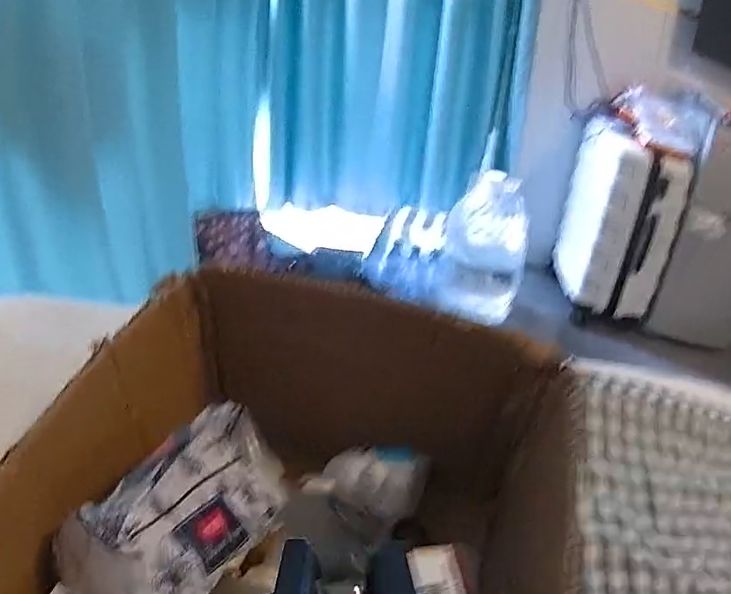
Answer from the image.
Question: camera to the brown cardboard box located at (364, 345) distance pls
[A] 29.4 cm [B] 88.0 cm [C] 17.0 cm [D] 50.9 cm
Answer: A

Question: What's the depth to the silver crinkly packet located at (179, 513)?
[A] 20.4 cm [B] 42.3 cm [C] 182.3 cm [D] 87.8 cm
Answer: A

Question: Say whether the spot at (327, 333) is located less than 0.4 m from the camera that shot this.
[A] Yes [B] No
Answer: A

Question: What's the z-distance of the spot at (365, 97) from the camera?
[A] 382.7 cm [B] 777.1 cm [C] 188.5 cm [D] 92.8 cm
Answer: C

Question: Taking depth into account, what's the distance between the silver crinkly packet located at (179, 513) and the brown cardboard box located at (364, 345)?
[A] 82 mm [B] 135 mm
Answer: B

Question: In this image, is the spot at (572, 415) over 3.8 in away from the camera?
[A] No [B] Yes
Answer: B

